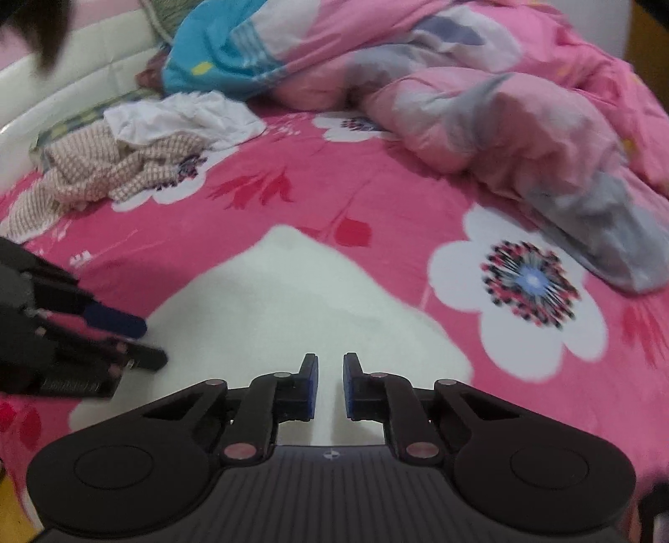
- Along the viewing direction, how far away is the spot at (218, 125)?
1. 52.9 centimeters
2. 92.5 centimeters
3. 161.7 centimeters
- 1. 52.9 centimeters
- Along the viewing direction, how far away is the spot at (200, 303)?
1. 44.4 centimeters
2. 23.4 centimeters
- 2. 23.4 centimeters
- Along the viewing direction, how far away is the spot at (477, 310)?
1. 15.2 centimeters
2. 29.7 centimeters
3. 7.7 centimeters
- 2. 29.7 centimeters
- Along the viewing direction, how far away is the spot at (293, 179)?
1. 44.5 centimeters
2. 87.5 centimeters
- 1. 44.5 centimeters
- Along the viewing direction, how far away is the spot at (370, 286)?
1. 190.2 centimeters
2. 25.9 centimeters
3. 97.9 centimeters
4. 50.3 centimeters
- 2. 25.9 centimeters
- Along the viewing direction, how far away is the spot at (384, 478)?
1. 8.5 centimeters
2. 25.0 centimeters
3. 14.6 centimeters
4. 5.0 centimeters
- 4. 5.0 centimeters
